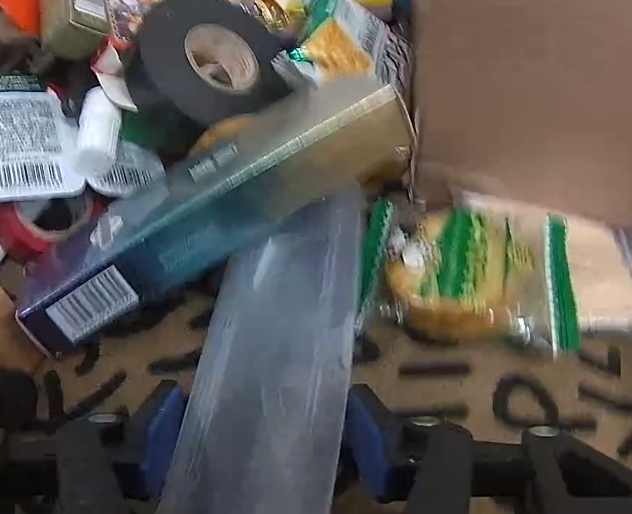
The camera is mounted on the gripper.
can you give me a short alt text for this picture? a robot gripper over a cluttered pile of packages, rolls of tape and a wrapped snack.
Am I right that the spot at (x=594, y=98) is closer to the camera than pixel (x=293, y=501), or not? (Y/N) N
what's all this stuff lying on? a brown surface with black markings
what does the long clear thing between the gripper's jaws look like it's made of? it looks like it's made of clear plastic.
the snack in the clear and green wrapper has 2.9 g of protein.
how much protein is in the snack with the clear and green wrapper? it has 2.9 g of protein.
